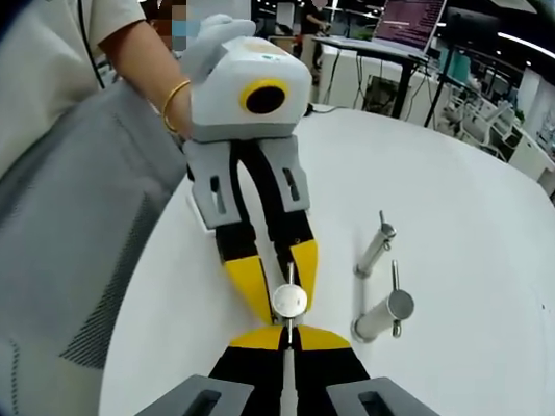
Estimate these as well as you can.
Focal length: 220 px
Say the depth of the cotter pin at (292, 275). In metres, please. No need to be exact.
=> 0.14
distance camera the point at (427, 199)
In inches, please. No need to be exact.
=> 11
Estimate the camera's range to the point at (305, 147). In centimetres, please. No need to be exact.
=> 34
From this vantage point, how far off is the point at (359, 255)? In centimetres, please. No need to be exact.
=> 21
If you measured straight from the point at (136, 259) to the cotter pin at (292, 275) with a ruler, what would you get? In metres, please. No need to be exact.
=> 0.21
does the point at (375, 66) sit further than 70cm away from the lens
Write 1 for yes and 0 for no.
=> 1
